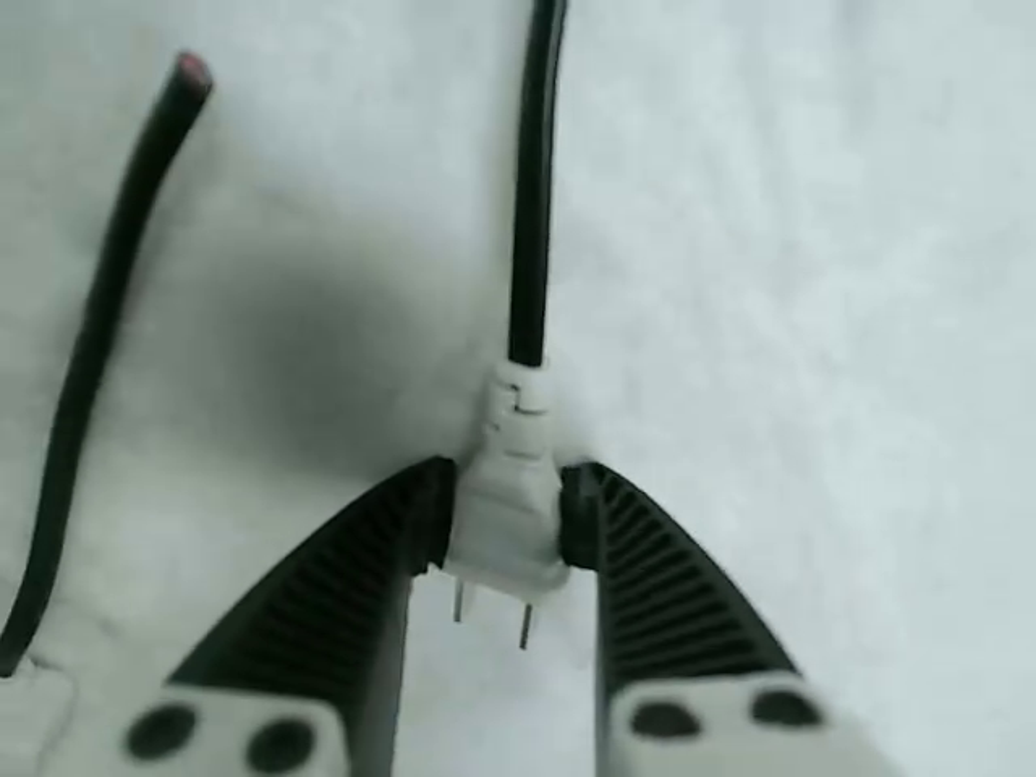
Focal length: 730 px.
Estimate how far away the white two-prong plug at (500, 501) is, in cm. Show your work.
Physical span ≈ 1.6 cm
Edges: (457, 494), (558, 511)
Span in pixels = √((558 - 457)² + (511 - 494)²) = 102 px
Distance = focal length × physical span / span in pixels = 730 × 1.6 / 102 = 11.5 cm
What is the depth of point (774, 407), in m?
0.11
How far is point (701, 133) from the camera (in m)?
0.09
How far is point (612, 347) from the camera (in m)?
0.10
